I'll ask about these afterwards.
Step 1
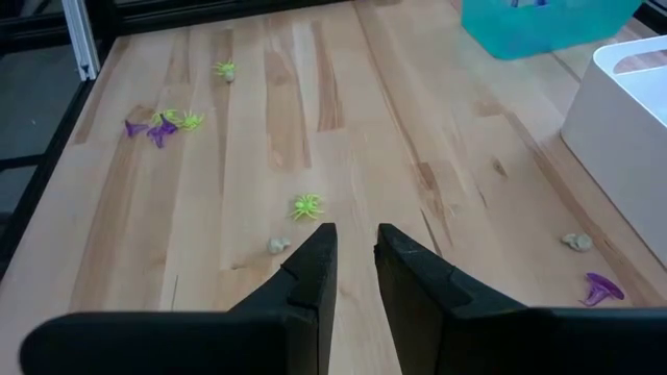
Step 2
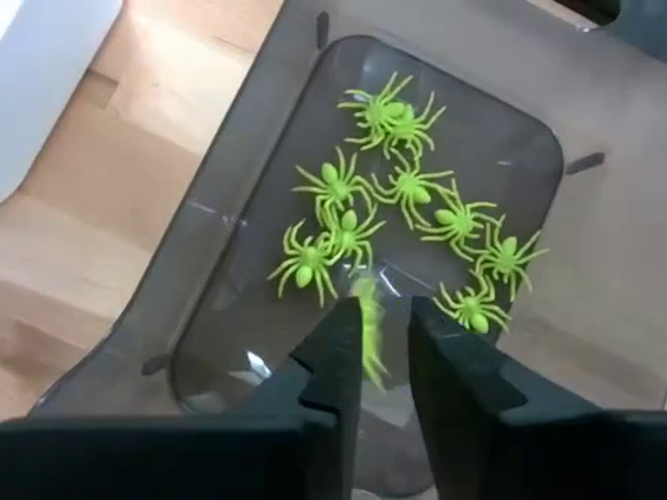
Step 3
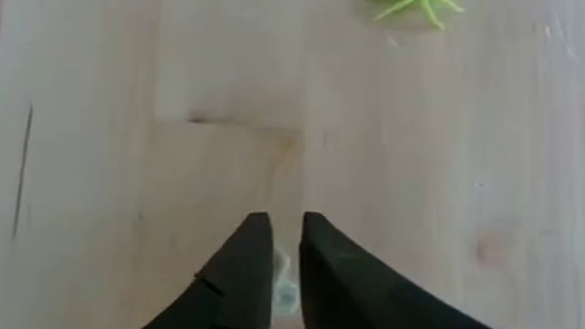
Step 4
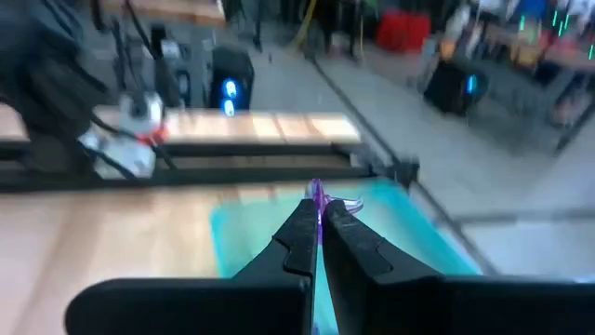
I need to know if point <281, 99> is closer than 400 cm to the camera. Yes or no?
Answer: Yes
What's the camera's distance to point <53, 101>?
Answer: From the viewpoint of this photo, point <53, 101> is 25.4 cm away.
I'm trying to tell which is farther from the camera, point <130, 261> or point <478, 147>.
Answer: Of point <130, 261> and point <478, 147>, the more distant from the viewpoint is point <478, 147>.
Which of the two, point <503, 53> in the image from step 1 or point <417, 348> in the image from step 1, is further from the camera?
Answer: Of the two, point <503, 53> in the image from step 1 and point <417, 348> in the image from step 1, the farther is point <503, 53> in the image from step 1.
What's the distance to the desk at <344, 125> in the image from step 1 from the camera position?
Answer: The desk at <344, 125> in the image from step 1 is at a depth of 36.2 cm.
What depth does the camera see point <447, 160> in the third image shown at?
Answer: The z-distance from the camera to point <447, 160> in the third image shown is 15.0 cm.
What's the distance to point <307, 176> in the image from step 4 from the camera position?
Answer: In camera coordinates, point <307, 176> in the image from step 4 has a depth of 38.3 cm.
